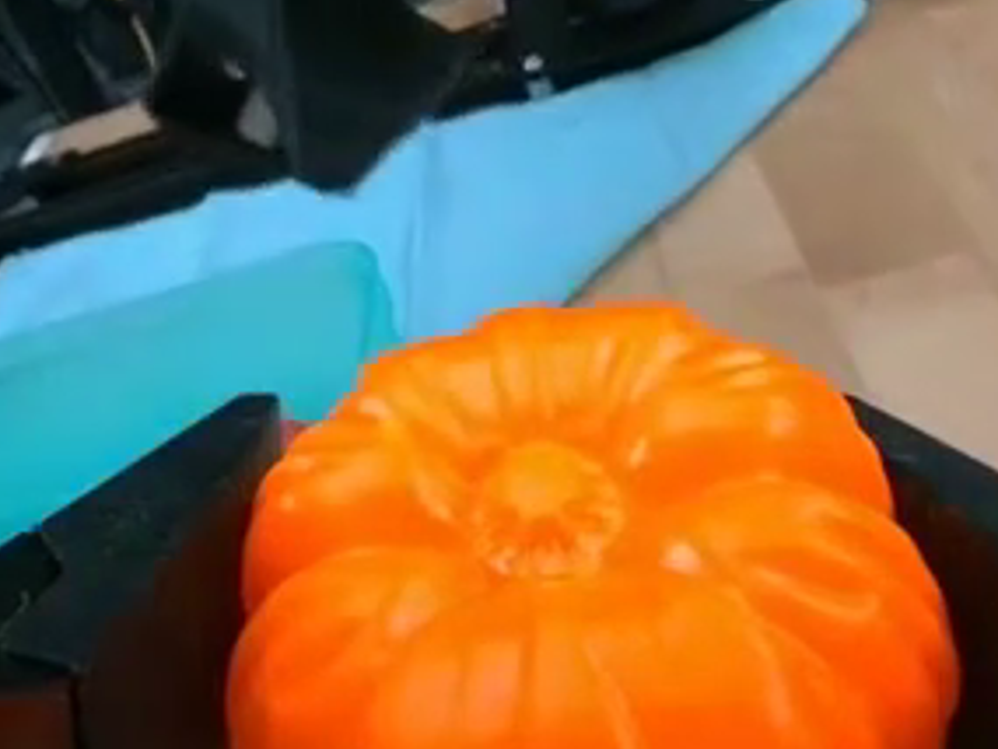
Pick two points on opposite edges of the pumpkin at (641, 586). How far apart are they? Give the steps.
Real span ≈ 4.8 cm
Edges: (243, 586), (936, 586)
Apparent span = 936 − 243 = 693 px
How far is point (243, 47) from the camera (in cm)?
23.6
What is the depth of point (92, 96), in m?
2.079
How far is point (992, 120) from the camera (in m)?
0.408
